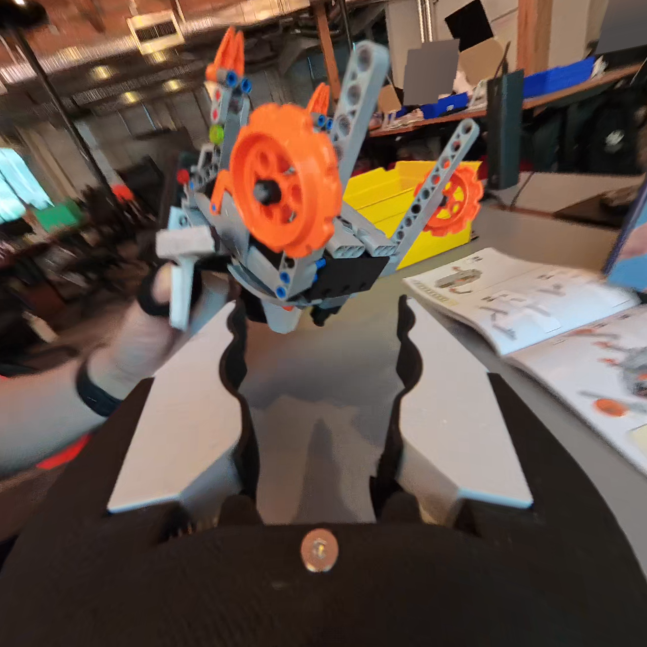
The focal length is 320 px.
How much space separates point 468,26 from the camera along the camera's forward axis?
196.6 centimetres

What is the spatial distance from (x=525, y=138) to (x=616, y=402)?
282.7 cm

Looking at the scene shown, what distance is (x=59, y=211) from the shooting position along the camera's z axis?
374.7 centimetres

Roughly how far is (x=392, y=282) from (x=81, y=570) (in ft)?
1.303

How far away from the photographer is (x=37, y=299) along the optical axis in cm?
307.5

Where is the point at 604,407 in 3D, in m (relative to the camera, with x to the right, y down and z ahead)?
(0.170, 0.051, 0.192)

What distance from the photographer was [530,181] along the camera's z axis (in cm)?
60.5

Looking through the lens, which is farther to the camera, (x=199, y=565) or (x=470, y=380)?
(x=470, y=380)

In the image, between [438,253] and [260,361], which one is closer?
[260,361]

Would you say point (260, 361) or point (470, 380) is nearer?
point (470, 380)

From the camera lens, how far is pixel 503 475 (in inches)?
2.53

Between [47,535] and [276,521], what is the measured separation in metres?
0.163

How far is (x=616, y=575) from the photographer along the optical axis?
1.96 inches

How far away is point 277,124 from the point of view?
8.6cm

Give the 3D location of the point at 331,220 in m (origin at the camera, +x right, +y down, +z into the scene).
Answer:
(0.002, -0.028, 0.089)

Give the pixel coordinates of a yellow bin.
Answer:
(386, 196)

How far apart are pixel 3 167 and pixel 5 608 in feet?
23.782

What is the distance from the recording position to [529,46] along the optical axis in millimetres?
2631
